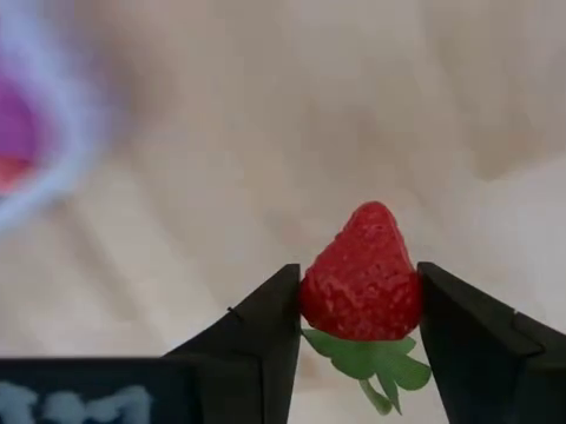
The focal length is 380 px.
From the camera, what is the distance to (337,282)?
0.292 feet

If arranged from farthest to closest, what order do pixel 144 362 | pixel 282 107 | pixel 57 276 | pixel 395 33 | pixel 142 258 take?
pixel 57 276 > pixel 142 258 > pixel 282 107 > pixel 395 33 > pixel 144 362

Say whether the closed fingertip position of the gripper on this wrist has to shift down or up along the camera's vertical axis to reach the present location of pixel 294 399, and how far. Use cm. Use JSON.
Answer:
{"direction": "down", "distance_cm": 8.8}

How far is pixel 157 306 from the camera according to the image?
0.216 m

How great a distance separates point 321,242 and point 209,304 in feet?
0.241

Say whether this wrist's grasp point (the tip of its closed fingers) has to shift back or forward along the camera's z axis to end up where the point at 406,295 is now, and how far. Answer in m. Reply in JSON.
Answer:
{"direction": "back", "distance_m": 0.019}

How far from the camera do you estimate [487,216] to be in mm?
148

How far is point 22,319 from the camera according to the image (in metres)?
0.250

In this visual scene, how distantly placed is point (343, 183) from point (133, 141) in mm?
97

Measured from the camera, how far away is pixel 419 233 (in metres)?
0.159

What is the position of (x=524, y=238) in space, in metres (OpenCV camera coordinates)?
(0.099, 0.011, 0.147)

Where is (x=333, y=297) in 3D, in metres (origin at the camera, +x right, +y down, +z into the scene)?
(0.012, 0.020, 0.088)

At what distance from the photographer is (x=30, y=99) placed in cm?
13.9

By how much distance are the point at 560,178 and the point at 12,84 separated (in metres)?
0.197

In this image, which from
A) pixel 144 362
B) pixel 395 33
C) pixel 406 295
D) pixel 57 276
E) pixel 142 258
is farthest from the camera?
pixel 57 276

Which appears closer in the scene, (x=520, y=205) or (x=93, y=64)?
(x=520, y=205)

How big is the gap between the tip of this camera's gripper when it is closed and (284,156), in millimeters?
72

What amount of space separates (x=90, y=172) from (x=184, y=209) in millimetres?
50

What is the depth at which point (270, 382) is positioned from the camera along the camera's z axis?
6.5 centimetres

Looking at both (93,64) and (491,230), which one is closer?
(491,230)

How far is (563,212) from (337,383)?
138 mm

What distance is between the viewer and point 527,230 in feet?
0.476

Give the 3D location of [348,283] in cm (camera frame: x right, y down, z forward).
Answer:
(1.6, 1.7, 8.8)

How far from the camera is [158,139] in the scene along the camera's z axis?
0.176 meters

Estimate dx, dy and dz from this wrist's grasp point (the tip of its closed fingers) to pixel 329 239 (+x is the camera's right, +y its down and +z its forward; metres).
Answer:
(0.000, -0.006, 0.064)

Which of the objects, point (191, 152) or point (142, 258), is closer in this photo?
point (191, 152)

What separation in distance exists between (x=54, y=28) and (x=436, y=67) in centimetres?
15.7
